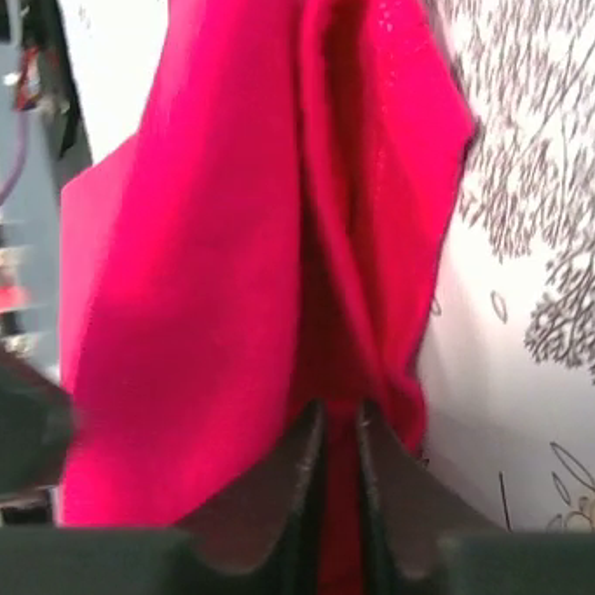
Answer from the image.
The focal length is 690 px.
[INFO] the red cloth seen at (x=250, y=257) from gripper fingertips: 4.3 cm
